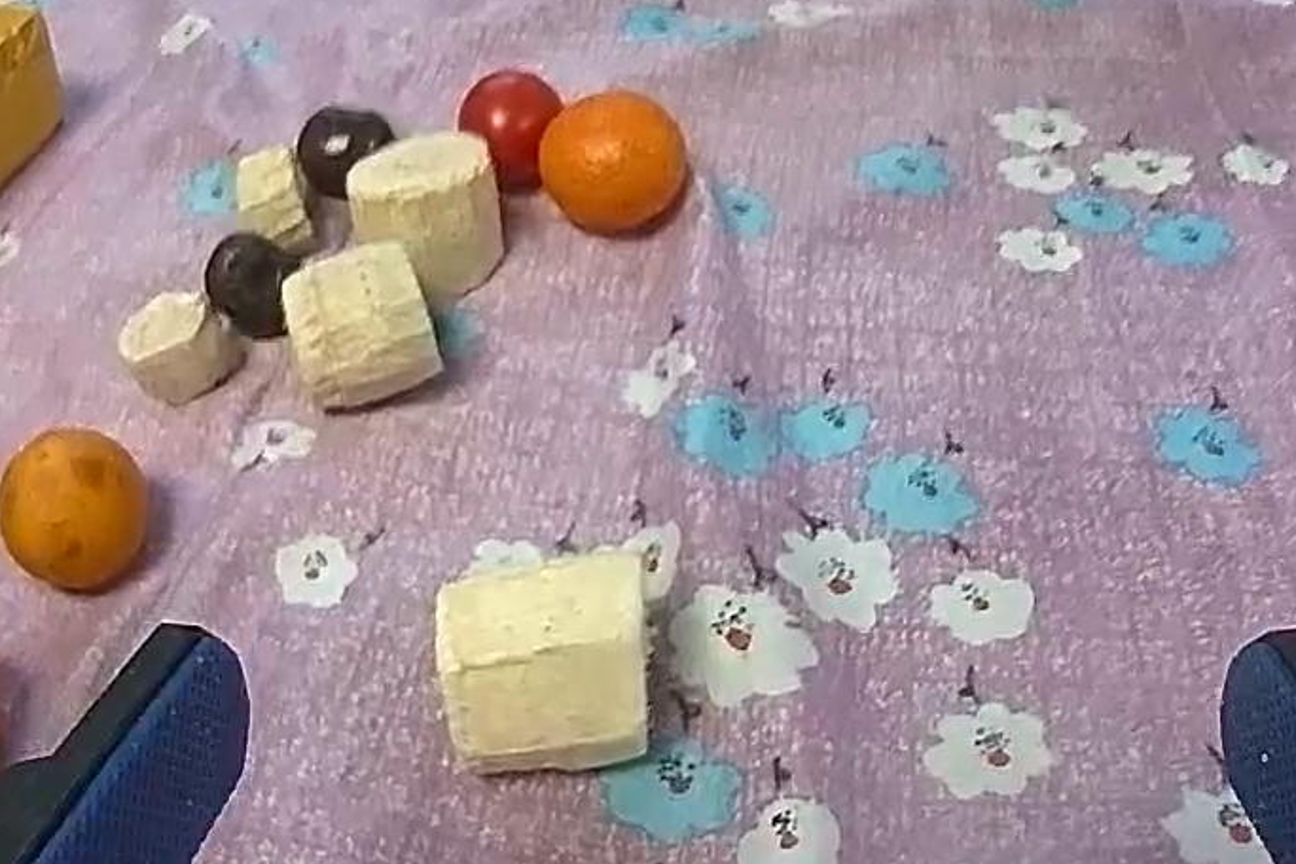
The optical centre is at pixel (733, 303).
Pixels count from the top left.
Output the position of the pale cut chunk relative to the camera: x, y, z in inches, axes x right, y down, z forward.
-1.1, 2.1, 6.4
